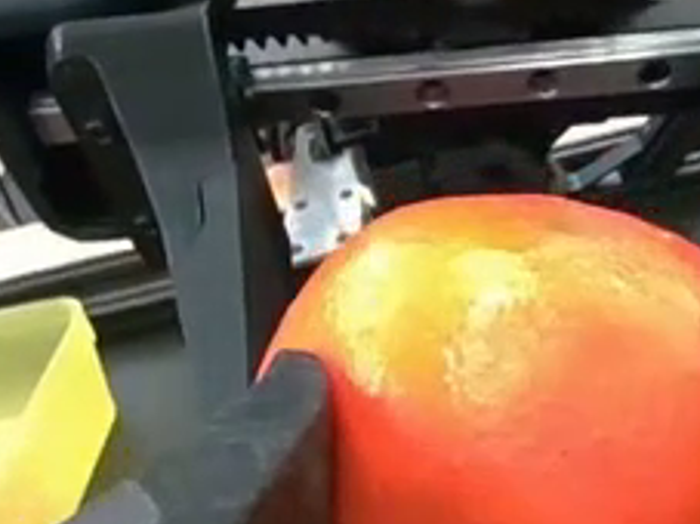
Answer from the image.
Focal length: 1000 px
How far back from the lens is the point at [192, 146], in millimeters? That's 160 mm.
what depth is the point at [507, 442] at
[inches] It's about 3.8 in away.
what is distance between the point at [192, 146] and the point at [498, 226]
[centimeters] Roughly 6.6 cm in a straight line.
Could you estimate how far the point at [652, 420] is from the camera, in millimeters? About 97 mm.
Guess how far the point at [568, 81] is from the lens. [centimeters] The point at [568, 81] sits about 17.4 cm away.
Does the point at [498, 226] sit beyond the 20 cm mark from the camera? no
